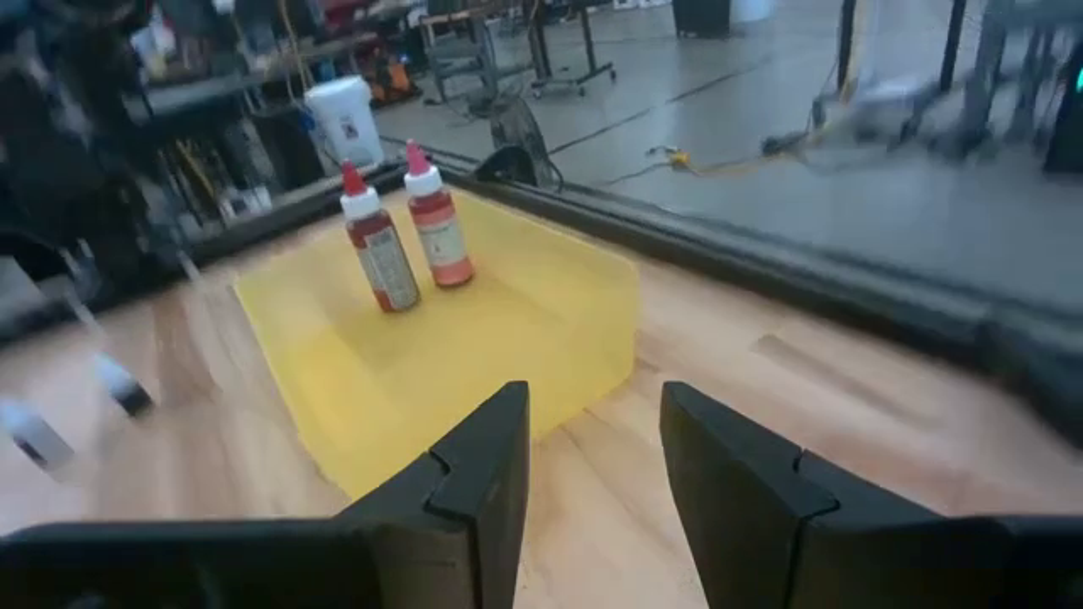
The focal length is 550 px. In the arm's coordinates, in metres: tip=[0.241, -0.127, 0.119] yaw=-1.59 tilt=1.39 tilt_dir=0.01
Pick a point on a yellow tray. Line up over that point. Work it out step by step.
Yellow tray: pixel (384, 374)
Going straight down, the gripper lands: below the picture
Gap right in the picture: about -0.147 m
Gap up in the picture: about 0.215 m
Picture right, in the arm's axes = (cos(yaw), sin(yaw)) = (cos(-1.59), sin(-1.59)) = (-0.019, -1.000)
Picture up, in the arm's axes = (-sin(yaw), cos(yaw)) = (1.000, -0.019)
Move = gap right * picture right + gap up * picture up = -0.147 * (-0.019, -1.000) + 0.215 * (1.000, -0.019) = (0.218, 0.143) m
Target = tip + move = (0.241, -0.127) + (0.218, 0.143) = (0.459, 0.016) m
Length of the move = sqrt(0.218^2 + 0.143^2) = 0.261 m
Lined up before the move (within 0.02 m)? 0.261 >= 0.02, so no
